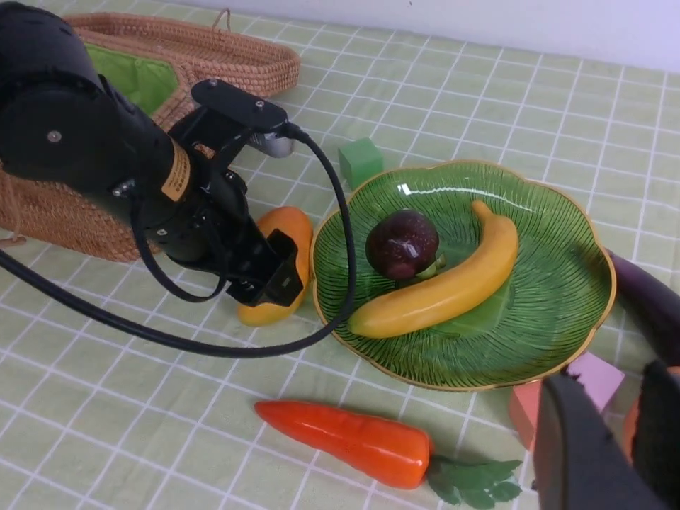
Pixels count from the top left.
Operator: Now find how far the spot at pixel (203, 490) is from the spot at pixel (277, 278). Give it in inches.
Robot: 6.5 in
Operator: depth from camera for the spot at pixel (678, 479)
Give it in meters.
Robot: 0.092 m
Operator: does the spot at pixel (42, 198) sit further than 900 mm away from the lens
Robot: no
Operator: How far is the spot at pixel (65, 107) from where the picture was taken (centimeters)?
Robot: 29.6 cm
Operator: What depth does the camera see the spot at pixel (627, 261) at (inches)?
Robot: 21.1 in
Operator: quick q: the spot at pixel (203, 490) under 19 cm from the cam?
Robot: no
